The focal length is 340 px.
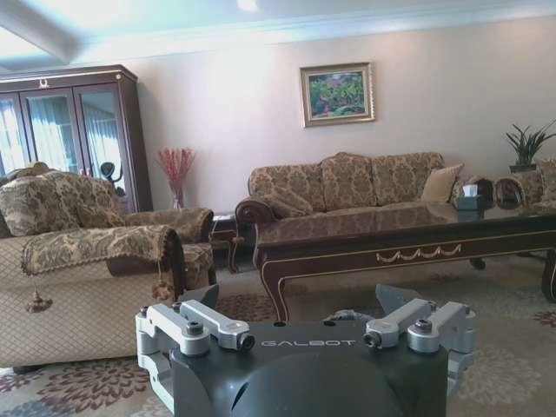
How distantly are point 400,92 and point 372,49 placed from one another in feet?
1.816

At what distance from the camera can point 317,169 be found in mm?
3591

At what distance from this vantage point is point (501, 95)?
3791 mm

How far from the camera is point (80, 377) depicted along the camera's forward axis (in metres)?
1.573

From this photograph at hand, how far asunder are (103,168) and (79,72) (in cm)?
91.8

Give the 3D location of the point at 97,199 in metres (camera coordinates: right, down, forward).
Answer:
(-1.149, -0.093, 2.150)

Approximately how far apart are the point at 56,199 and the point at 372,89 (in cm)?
322.3

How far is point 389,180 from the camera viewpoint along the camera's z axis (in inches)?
138.68

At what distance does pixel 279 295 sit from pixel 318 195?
189.1cm

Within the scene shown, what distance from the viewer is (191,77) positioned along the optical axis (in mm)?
3709

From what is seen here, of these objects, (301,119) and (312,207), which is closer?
(312,207)

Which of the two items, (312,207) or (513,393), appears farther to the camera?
(312,207)

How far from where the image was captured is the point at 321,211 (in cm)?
352.5

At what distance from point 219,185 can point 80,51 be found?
2070mm

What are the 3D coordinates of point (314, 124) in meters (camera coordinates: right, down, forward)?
(0.387, -0.986, 3.780)

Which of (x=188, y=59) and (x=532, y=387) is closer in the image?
(x=532, y=387)

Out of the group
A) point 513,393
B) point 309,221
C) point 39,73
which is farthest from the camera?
point 39,73

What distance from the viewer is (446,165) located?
12.551 feet

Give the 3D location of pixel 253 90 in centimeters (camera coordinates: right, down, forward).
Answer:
(-29.0, -134.7, 373.6)

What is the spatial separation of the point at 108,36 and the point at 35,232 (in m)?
2.937

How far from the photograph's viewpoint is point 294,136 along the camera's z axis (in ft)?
12.449

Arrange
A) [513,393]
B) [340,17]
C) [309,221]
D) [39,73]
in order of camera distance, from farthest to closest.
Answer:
[340,17], [39,73], [309,221], [513,393]

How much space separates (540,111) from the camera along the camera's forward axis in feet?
12.516
